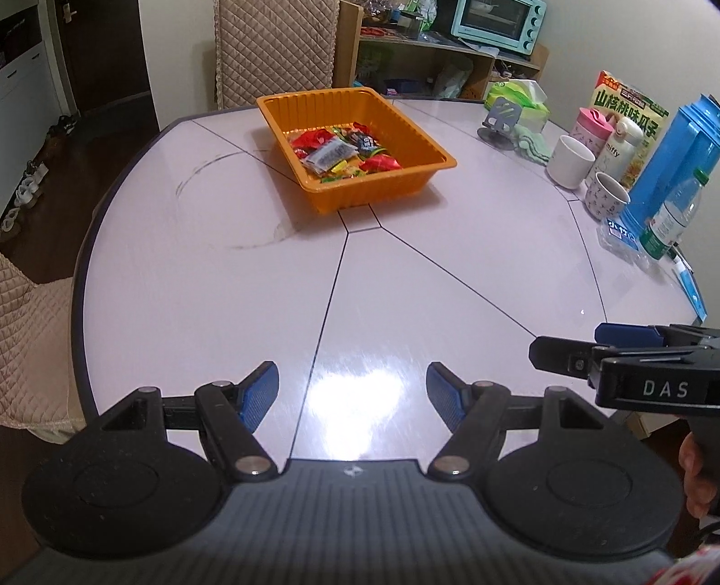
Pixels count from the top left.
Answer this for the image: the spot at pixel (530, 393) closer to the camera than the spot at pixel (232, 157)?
yes
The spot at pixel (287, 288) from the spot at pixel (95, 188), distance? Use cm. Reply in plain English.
Going straight from the spot at pixel (287, 288) to the spot at pixel (95, 188) covers 197.7cm.
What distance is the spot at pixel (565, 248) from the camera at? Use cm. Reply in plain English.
The picture puts the spot at pixel (565, 248) at a depth of 46.4cm.
